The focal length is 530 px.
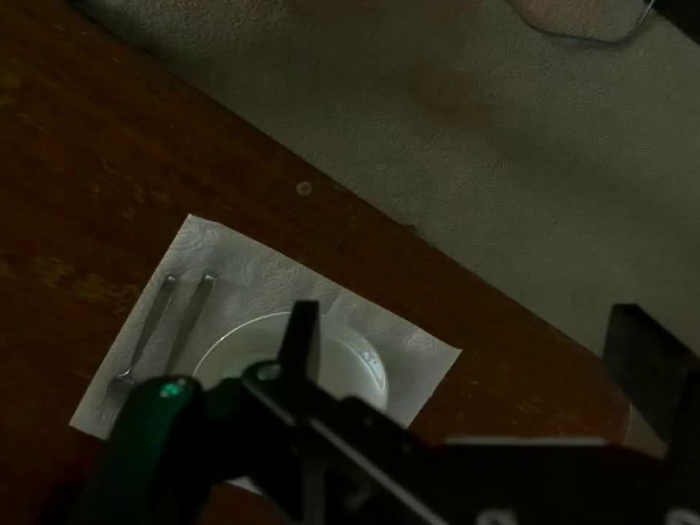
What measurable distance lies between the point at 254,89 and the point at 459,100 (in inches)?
19.31

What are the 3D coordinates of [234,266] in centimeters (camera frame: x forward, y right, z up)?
(55.3, -11.9, -0.4)

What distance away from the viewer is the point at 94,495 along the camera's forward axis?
0.08 meters

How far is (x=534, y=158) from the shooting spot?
1388mm

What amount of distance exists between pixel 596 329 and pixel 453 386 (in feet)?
3.73

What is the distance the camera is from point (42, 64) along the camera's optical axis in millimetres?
463

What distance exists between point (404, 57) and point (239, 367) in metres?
0.92

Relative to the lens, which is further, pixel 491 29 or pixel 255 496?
pixel 491 29

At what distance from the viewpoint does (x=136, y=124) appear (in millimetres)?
493

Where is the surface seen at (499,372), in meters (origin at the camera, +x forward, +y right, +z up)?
(0.663, 0.187, -0.137)

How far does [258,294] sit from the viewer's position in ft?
1.86

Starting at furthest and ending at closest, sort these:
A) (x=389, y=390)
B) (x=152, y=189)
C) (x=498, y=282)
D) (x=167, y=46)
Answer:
(x=498, y=282) > (x=167, y=46) > (x=389, y=390) > (x=152, y=189)

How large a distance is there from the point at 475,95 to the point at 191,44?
2.183 feet

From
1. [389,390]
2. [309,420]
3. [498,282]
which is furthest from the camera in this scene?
[498,282]

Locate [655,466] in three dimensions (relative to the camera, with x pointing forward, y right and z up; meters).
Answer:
(0.081, 0.047, -0.031)

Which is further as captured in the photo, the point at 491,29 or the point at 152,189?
the point at 491,29

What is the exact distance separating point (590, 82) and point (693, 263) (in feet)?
2.18

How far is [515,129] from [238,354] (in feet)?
3.42

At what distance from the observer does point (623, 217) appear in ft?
4.88

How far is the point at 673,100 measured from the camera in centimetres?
139.0

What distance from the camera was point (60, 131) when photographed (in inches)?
19.06

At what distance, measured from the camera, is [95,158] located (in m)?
0.50

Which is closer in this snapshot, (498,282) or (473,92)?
(473,92)
